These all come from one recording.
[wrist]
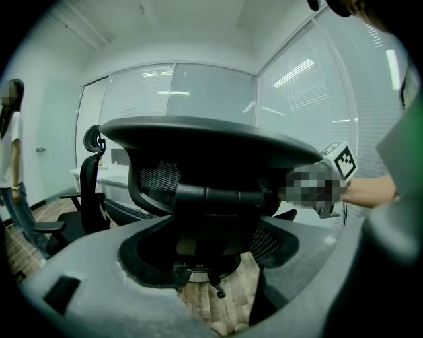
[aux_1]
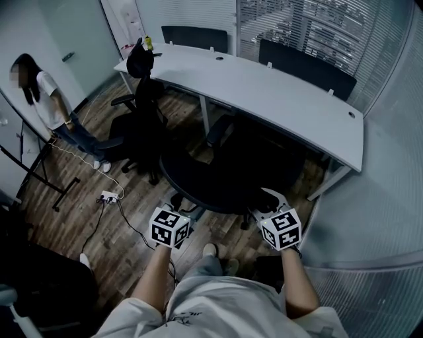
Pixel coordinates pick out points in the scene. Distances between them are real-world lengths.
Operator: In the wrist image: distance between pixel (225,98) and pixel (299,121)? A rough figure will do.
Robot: 102 cm.
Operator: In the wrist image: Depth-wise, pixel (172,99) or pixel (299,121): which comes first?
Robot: Pixel (299,121).
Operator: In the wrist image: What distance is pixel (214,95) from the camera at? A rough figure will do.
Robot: 123 cm.
